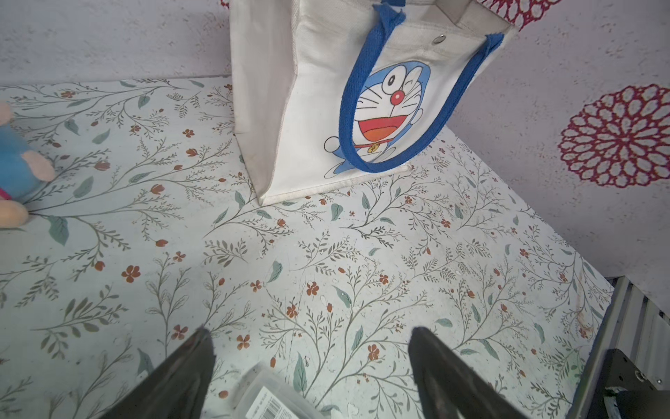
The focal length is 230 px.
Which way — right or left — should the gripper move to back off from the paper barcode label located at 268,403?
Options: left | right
right
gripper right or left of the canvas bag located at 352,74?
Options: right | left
left
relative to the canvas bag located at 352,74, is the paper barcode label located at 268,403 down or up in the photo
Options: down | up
down
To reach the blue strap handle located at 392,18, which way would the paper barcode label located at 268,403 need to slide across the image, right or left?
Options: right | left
right
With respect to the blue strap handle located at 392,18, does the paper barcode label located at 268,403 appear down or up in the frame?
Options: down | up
down
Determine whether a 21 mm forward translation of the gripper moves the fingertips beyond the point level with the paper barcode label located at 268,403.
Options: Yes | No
No
